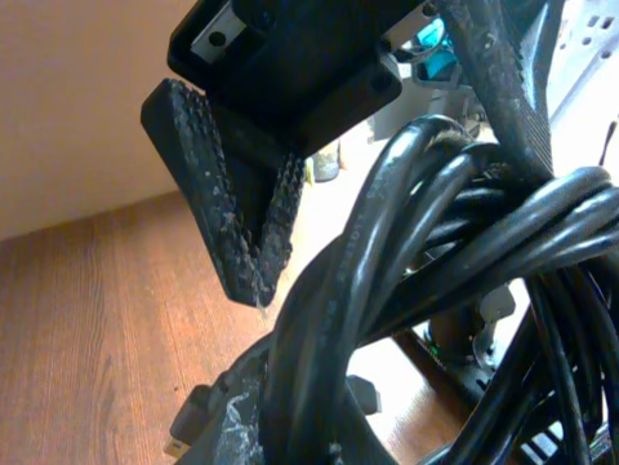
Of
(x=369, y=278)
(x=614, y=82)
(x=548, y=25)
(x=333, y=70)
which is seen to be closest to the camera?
(x=369, y=278)

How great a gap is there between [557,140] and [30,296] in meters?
0.669

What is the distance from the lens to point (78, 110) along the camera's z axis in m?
0.662

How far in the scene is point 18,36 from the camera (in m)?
0.580

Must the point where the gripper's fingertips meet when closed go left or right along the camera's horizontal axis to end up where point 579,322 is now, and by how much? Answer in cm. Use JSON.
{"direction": "right", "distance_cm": 8.0}

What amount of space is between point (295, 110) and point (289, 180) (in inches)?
1.09

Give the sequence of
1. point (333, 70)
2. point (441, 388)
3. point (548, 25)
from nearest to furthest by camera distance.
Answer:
1. point (548, 25)
2. point (333, 70)
3. point (441, 388)

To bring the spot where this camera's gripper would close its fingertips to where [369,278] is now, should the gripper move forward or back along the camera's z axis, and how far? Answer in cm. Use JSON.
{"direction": "back", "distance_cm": 2.0}

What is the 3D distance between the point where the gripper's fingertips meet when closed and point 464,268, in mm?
45

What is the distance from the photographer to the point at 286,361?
74mm

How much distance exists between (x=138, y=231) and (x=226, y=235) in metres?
0.642

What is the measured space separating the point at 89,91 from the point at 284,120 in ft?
2.035

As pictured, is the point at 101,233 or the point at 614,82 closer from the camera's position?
the point at 614,82

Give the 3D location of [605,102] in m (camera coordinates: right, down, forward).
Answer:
(0.223, -0.098, 0.318)

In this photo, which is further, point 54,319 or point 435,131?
point 54,319

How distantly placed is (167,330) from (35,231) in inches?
15.71

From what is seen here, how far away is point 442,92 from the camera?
2.807 m

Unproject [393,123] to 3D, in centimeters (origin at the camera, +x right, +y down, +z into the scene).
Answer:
(57.7, -74.8, 288.7)

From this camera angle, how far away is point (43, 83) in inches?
24.48

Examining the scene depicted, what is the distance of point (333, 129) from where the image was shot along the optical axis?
0.170 meters

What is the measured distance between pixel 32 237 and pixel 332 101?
0.747 metres

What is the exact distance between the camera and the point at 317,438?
6.9 centimetres

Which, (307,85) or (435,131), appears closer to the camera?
(435,131)

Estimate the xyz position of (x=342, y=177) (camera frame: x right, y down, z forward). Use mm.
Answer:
(198, -334, 2562)

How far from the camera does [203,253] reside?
641 mm

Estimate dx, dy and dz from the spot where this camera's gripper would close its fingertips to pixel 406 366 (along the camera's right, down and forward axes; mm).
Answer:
(108, 110, 357)

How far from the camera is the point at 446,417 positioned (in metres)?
0.401
